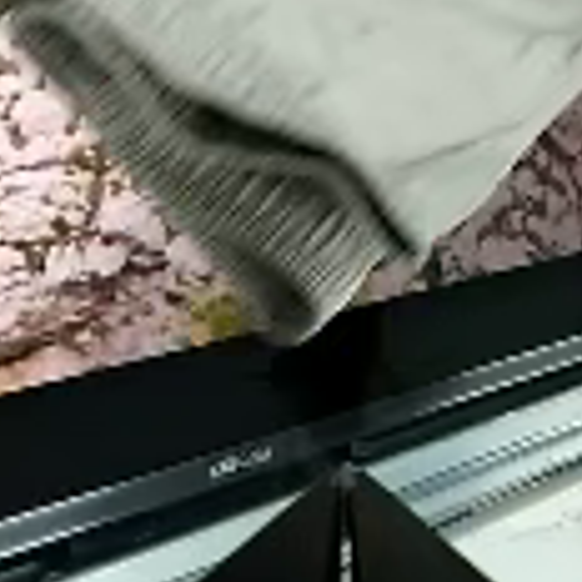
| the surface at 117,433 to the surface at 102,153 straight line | 0.094 m. |
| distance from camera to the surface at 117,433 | 0.408 m. |
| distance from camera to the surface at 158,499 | 0.419 m. |
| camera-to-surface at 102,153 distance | 0.393 m. |
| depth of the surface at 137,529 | 0.414 m. |
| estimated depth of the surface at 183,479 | 0.425 m. |
